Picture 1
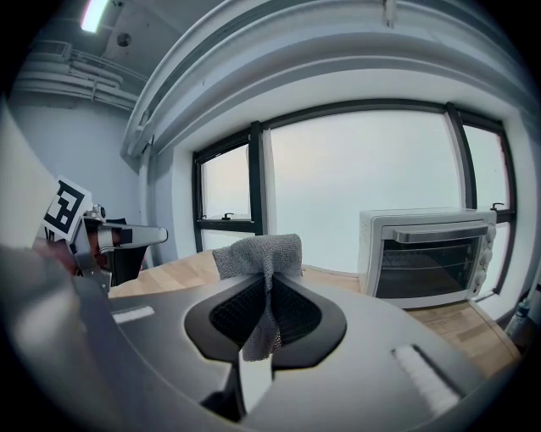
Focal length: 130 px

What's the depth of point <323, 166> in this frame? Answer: 81.9 centimeters
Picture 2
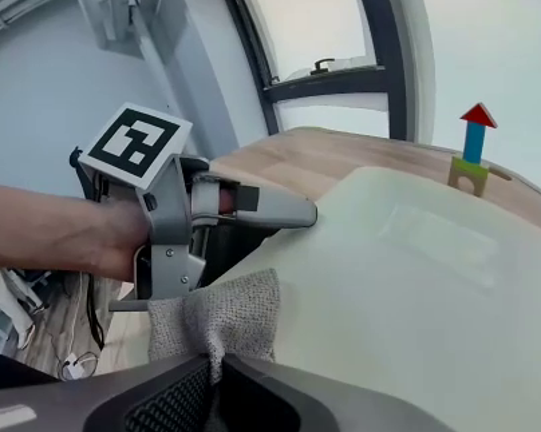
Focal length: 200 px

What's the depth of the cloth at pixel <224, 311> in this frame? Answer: 9.6 centimeters
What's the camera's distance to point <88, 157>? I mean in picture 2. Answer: 10.6 centimeters
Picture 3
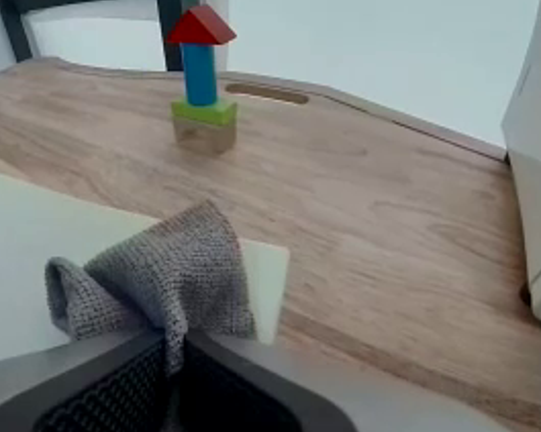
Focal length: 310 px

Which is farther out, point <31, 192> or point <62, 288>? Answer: Point <31, 192>
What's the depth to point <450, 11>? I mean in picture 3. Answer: 51.2 centimeters
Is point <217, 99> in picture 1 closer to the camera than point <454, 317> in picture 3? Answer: No
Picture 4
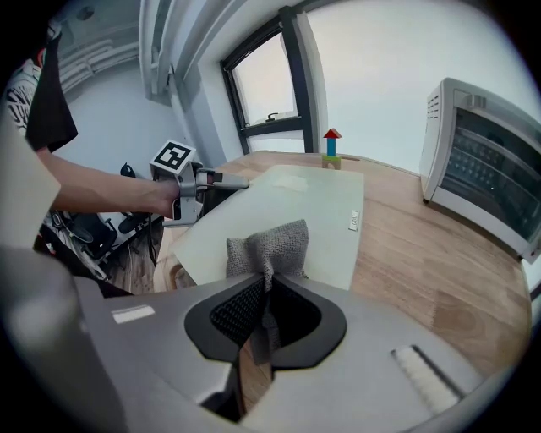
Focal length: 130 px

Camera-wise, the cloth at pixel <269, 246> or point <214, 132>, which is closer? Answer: The cloth at pixel <269, 246>
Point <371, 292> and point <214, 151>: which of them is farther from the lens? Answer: Point <214, 151>
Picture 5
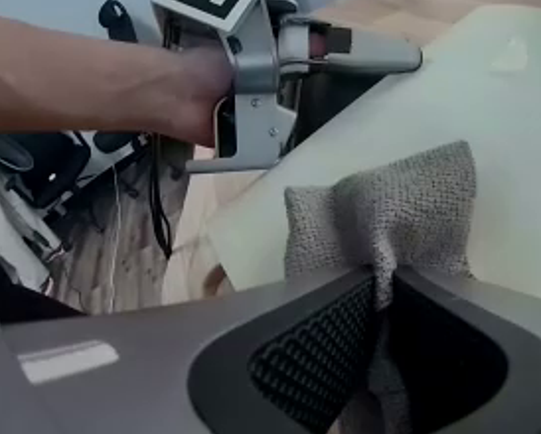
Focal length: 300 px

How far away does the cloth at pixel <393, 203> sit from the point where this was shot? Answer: 9.9 centimeters
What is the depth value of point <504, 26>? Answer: 15.7 centimeters
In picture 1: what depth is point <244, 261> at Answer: 10.8 centimeters
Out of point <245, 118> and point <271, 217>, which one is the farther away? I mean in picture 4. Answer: Point <245, 118>
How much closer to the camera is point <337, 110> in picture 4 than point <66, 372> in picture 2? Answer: 10.0 centimeters
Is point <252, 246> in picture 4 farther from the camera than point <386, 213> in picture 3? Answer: No
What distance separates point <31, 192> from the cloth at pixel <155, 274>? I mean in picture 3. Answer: 12.1 centimeters
